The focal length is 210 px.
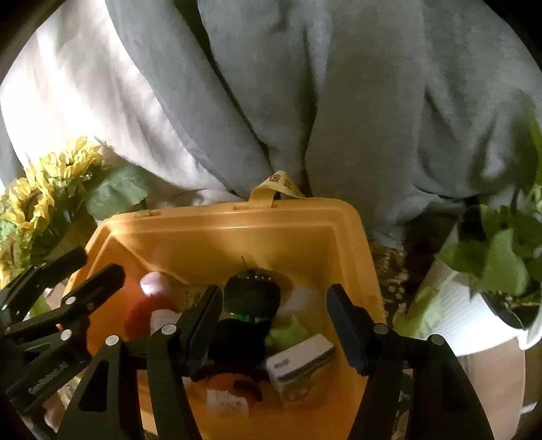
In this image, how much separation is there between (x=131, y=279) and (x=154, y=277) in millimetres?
35

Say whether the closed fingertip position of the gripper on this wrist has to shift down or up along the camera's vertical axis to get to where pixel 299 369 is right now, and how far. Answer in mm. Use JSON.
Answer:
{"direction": "down", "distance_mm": 63}

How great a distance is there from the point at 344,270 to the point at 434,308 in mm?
84

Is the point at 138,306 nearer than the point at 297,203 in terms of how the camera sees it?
No

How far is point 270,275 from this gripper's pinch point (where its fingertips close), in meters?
0.10

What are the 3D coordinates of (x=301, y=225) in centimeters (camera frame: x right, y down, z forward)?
(2.4, -0.7, 18.3)

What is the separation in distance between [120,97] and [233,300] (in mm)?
319

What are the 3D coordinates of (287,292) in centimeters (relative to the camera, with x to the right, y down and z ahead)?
(1.6, 7.2, 24.9)

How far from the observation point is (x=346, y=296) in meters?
0.10

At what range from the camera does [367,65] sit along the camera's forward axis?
9.4 cm

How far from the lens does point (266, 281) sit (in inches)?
8.30

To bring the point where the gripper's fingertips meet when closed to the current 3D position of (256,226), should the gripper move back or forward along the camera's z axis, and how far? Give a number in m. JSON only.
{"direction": "forward", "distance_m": 0.058}

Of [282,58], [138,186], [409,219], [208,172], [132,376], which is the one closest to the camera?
[132,376]

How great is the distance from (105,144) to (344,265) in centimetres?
33.2

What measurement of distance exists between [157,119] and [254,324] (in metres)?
0.32

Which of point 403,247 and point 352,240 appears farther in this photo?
point 403,247

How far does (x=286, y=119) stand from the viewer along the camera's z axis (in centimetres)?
18.7

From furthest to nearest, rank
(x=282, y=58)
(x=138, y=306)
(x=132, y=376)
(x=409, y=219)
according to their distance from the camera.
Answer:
(x=409, y=219), (x=138, y=306), (x=282, y=58), (x=132, y=376)

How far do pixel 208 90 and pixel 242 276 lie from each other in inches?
7.39

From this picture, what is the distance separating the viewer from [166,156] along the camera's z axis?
0.28 metres

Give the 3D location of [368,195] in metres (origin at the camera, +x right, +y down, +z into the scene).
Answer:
(0.098, -0.039, 0.199)

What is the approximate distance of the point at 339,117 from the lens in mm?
138

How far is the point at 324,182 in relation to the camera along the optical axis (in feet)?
0.69

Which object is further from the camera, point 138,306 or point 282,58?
point 138,306

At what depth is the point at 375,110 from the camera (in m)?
0.12

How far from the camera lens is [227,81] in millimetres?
152

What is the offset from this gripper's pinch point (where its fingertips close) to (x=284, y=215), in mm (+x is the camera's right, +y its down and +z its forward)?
(8, -52, 52)
